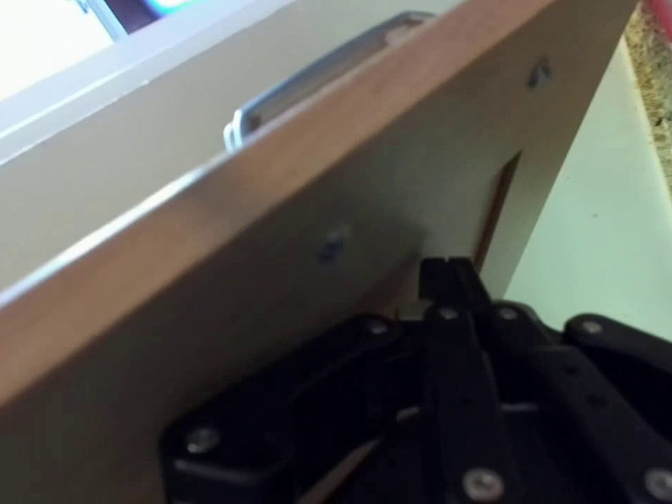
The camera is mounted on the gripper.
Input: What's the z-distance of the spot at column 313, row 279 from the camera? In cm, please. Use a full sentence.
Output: Measured from the camera, the spot at column 313, row 279 is 10.8 centimetres away.
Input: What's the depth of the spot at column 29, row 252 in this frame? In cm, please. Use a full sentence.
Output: The range from the camera to the spot at column 29, row 252 is 28.3 centimetres.
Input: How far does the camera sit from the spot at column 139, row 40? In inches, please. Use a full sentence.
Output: The estimated depth of the spot at column 139, row 40 from the camera is 16.0 inches.
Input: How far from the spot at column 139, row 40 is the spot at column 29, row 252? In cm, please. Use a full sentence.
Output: A straight line from the spot at column 29, row 252 to the spot at column 139, row 40 would be 20.5 centimetres long.
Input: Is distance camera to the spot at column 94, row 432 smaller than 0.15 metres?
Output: Yes.
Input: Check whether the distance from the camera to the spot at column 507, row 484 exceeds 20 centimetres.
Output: No.
